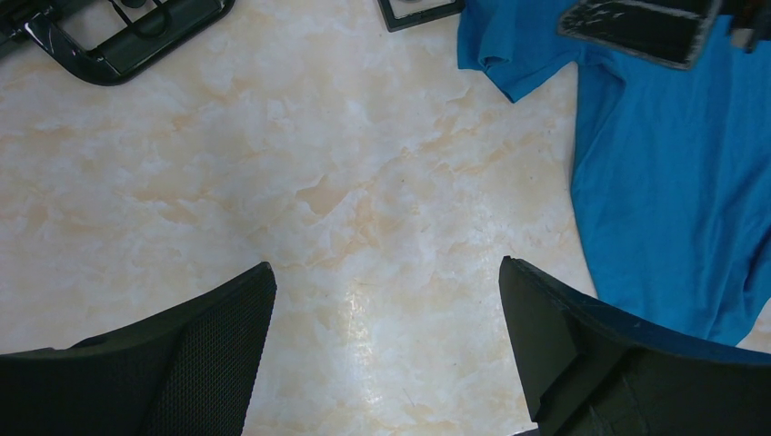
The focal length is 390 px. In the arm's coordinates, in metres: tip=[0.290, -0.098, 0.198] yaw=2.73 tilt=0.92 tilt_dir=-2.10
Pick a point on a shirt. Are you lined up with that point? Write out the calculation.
Shirt: at (655, 173)
Where the gripper would land, going straight down: (358, 250)
Gap right in the image ≈ 0.282 m
Gap up in the image ≈ 0.072 m
Image right, in the arm's axes = (cos(yaw), sin(yaw)) = (cos(2.73), sin(2.73)) = (-0.916, 0.400)
Image up, in the arm's axes = (-sin(yaw), cos(yaw)) = (-0.400, -0.916)
Move = gap right × image right + gap up × image up = 0.282 × (-0.916, 0.400) + 0.072 × (-0.400, -0.916) = (-0.287, 0.047) m
Goal = tip + move = (0.290, -0.098) + (-0.287, 0.047) = (0.003, -0.051) m
Length of the move = √((-0.287)² + 0.047²) = 0.291 m
Lined up (within 0.02 m)? 0.291 ≥ 0.02, so no
